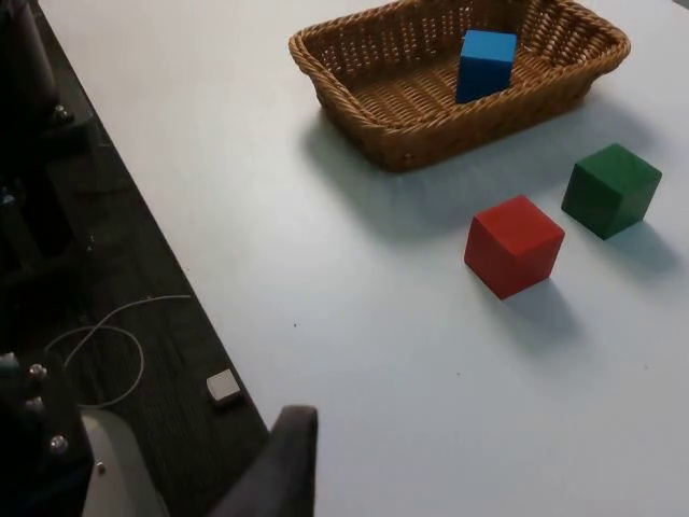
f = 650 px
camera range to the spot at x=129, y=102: 68 cm.
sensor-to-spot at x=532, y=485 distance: 41 cm.
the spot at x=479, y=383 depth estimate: 46 cm.
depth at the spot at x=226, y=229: 56 cm.
